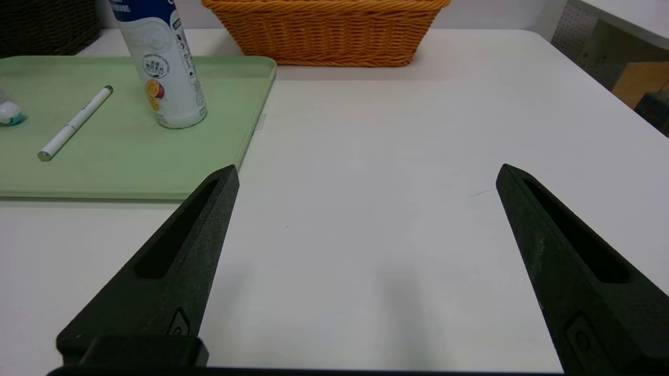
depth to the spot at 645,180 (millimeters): 282
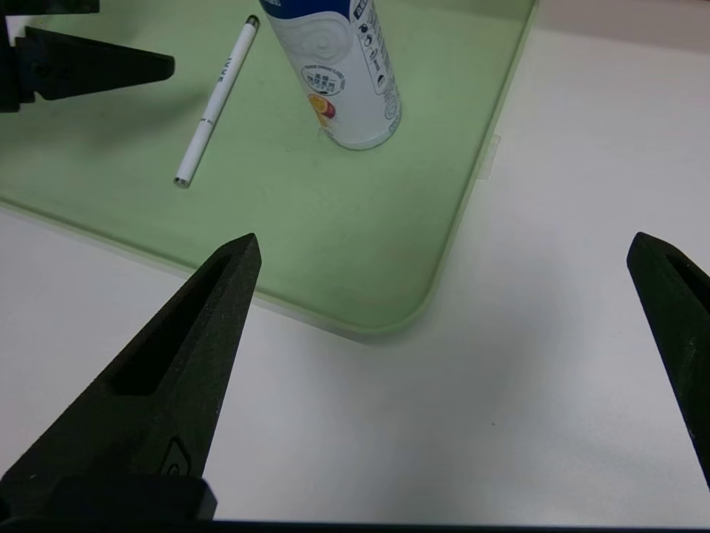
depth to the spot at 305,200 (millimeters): 297
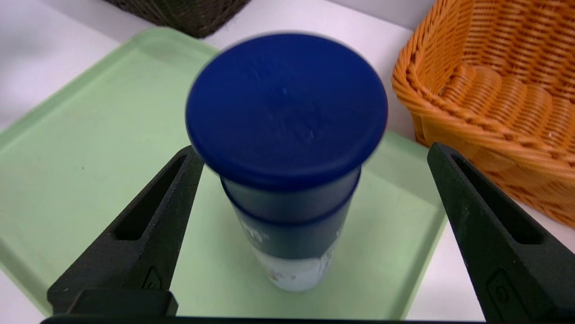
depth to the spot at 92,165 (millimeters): 272
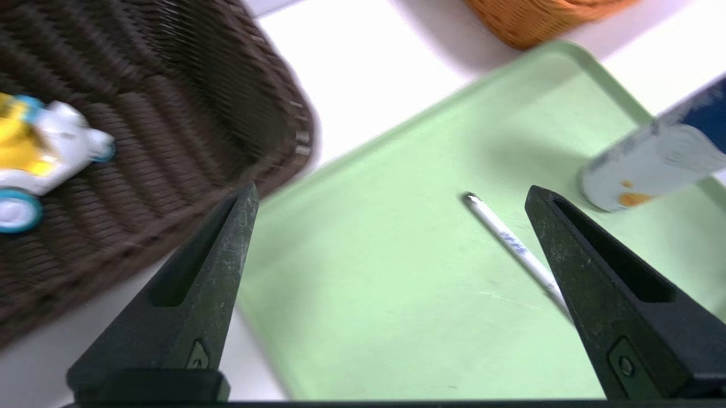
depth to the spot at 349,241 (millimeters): 272
